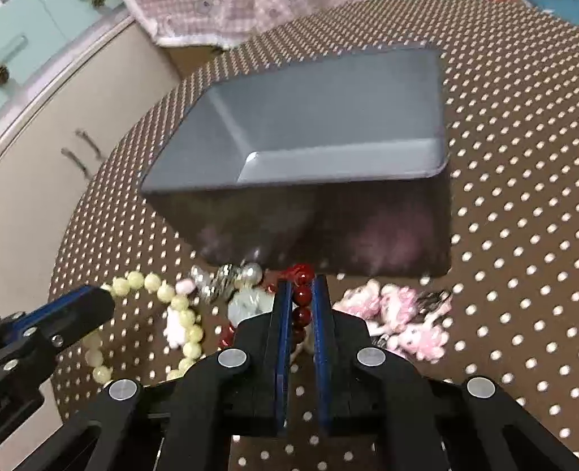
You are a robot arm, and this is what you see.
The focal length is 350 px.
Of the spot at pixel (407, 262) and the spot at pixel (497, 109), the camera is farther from the spot at pixel (497, 109).
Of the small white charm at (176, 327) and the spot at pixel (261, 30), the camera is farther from the spot at pixel (261, 30).
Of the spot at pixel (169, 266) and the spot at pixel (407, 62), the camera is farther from the spot at pixel (169, 266).
